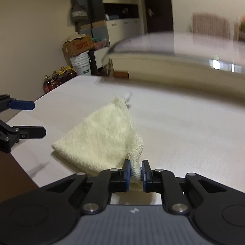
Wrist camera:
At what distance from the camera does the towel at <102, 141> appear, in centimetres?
23.7 cm.
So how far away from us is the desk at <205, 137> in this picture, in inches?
9.2 in.
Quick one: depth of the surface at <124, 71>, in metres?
0.477 m.
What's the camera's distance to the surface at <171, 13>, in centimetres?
242.7 cm.
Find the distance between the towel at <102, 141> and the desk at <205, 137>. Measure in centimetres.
17.6 cm.
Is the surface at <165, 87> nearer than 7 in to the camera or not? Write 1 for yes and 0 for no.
0
